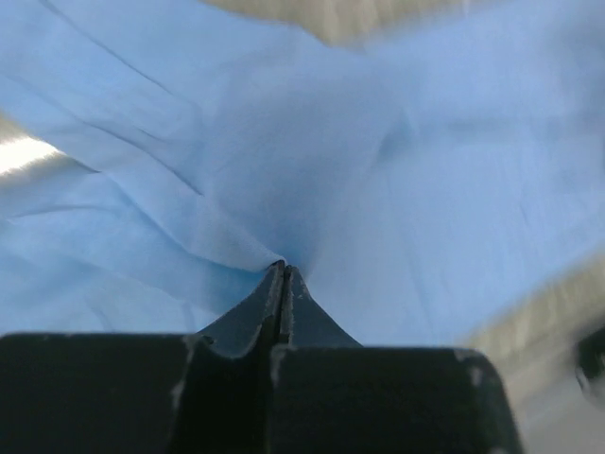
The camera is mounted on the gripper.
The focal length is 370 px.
In terms of distance to the camera, which is greater: the spot at (129, 401) or the spot at (177, 216)?
=> the spot at (177, 216)
depth of the spot at (526, 435)
Roughly is fine.
=> 41 centimetres
Can you see whether the spot at (304, 243) or the spot at (183, 97) is farther from the camera?
=> the spot at (304, 243)
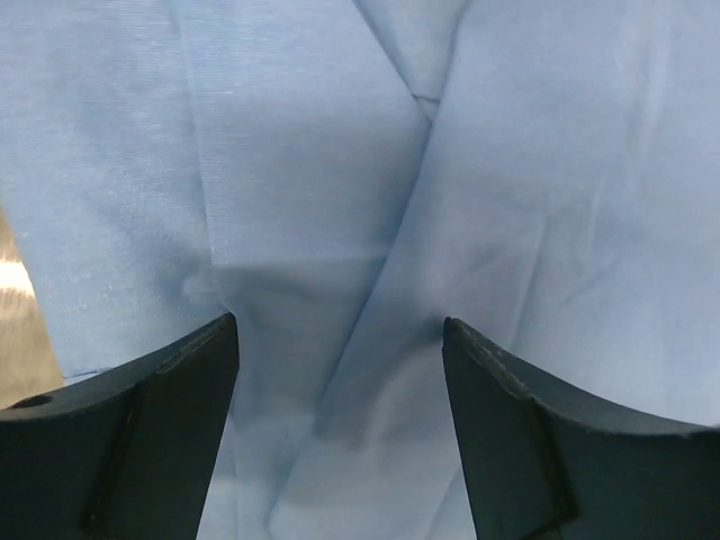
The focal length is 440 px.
In terms of distance to the camera, which is greater: the spot at (223, 230) or the spot at (560, 374)?
=> the spot at (560, 374)
depth of the spot at (506, 398)
Roughly is fine.
=> 9 centimetres
Can you see whether the spot at (182, 341) or the spot at (230, 271) is farther from the camera?
=> the spot at (230, 271)
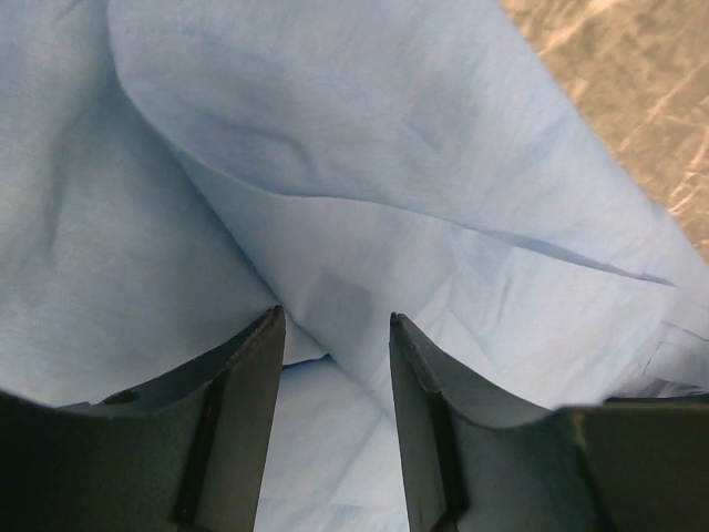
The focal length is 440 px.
In terms of distance to the camera, which is greater: the spot at (332, 153) or the spot at (437, 294)?
=> the spot at (437, 294)
depth of the spot at (306, 284)
Roughly is fine.
=> 16 centimetres
Can you see whether the spot at (274, 216) or the spot at (584, 335) is farther from the camera?
=> the spot at (584, 335)
